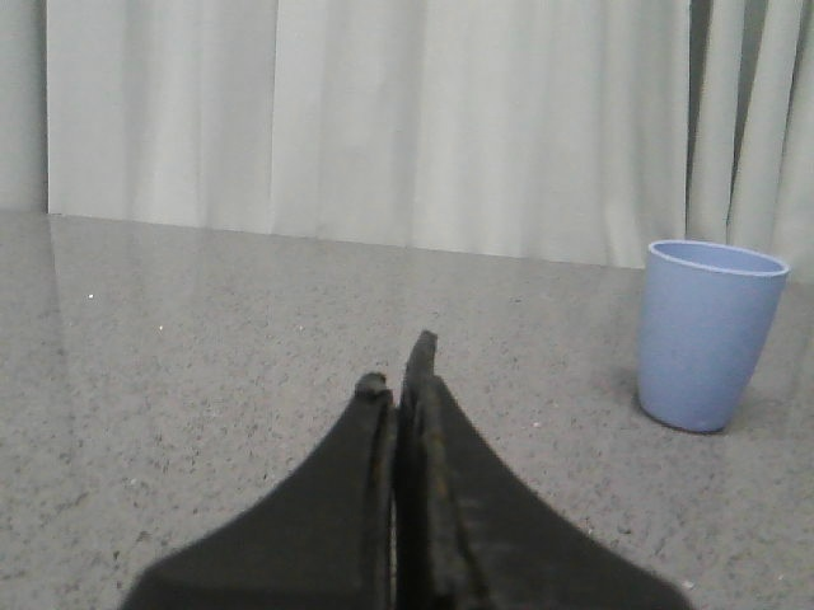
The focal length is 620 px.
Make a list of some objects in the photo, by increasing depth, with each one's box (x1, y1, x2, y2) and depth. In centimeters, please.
1. blue plastic cup: [638, 240, 789, 432]; 35.5 cm
2. white curtain: [47, 0, 814, 277]; 74.7 cm

